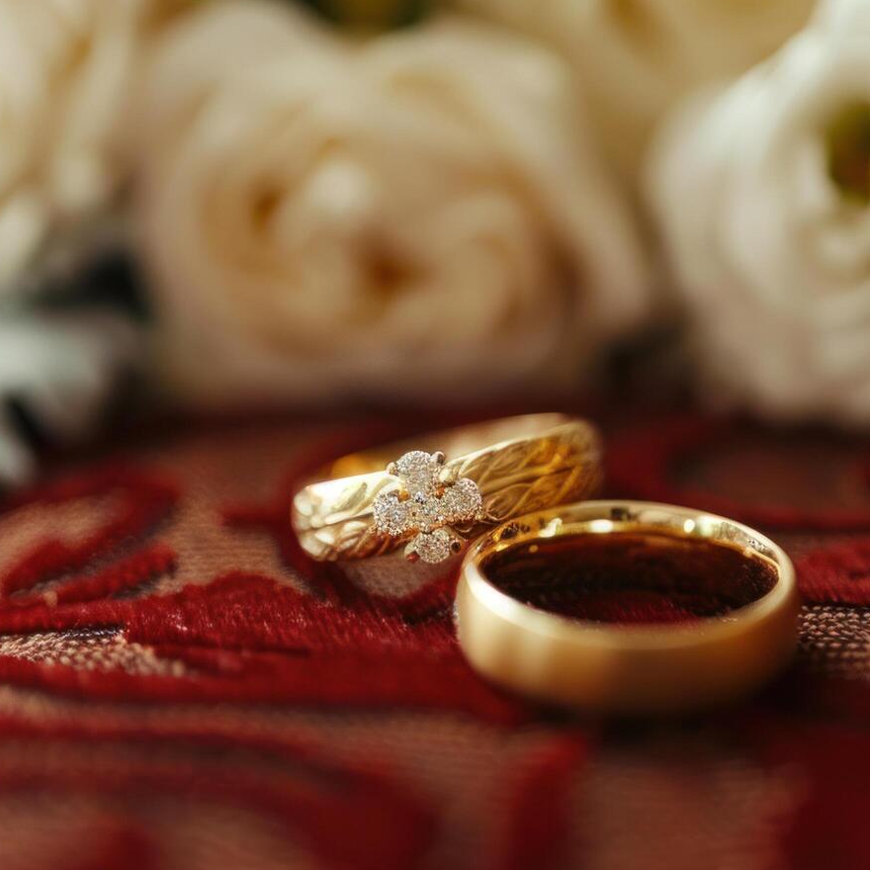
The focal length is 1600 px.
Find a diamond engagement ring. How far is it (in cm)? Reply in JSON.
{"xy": [445, 489], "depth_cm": 11.4}
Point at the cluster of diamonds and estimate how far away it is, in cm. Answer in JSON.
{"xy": [428, 506], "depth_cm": 11.4}
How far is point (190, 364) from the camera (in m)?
0.15
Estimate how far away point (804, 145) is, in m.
0.13
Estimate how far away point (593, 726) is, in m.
0.10
